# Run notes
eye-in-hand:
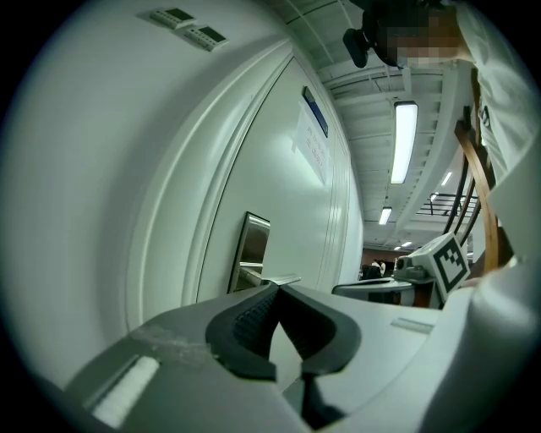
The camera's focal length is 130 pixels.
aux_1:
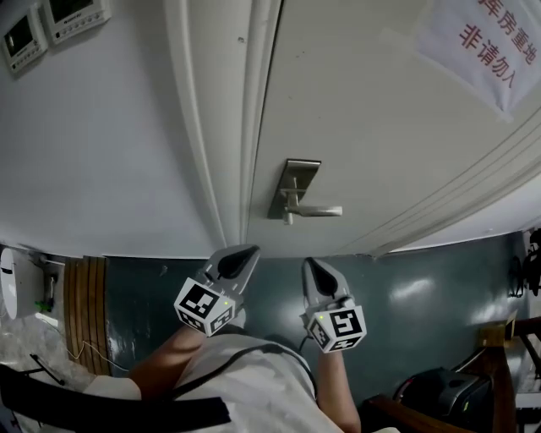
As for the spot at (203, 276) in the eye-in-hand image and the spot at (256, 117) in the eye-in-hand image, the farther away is the spot at (256, 117) in the eye-in-hand image.
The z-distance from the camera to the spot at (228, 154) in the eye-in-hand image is 21cm.
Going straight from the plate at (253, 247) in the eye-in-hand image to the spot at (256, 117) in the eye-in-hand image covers 30cm.
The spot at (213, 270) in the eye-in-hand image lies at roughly 20cm from the camera.
